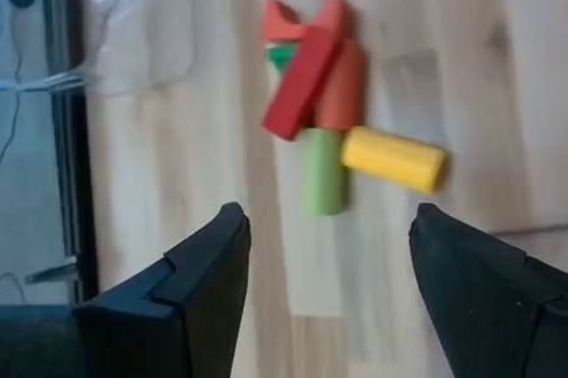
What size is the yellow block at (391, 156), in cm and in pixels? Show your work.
Physical size ≈ 6.5 cm
Opposite edges: (344, 141), (443, 173)
Size in pixels = √((443 - 344)² + (173 - 141)²) = 104 px
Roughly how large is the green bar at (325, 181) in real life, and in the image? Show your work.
Physical size ≈ 5.8 cm
Opposite edges: (324, 129), (327, 213)
Size in pixels = √((327 - 324)² + (213 - 129)²) = 84 px
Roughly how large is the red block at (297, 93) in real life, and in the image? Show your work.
Physical size ≈ 7.5 cm
Opposite edges: (277, 136), (327, 30)
Size in pixels = √((327 - 277)² + (136 - 30)²) = 117 px
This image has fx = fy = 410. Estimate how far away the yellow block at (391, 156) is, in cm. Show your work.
Distance from the camera = focal length · physical size / size in pixels = 410 · 6.5 / 104 = 25.6 cm
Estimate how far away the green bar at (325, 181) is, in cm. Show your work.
Distance from the camera = focal length · physical size / size in pixels = 410 · 5.8 / 84 = 28.3 cm
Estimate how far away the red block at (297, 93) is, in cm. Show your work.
Distance from the camera = focal length · physical size / size in pixels = 410 · 7.5 / 117 = 26.3 cm
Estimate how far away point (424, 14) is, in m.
0.28
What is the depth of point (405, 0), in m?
0.28
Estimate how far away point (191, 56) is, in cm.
37.1
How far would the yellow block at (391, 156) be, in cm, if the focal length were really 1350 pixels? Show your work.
Distance from the camera = focal length · physical size / size in pixels = 1350 · 6.5 / 104 = 84.4 cm
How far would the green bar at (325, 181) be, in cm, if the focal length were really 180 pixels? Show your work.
Distance from the camera = focal length · physical size / size in pixels = 180 · 5.8 / 84 = 12.4 cm
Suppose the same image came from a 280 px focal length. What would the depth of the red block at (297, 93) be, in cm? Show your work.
Distance from the camera = focal length · physical size / size in pixels = 280 · 7.5 / 117 = 17.9 cm
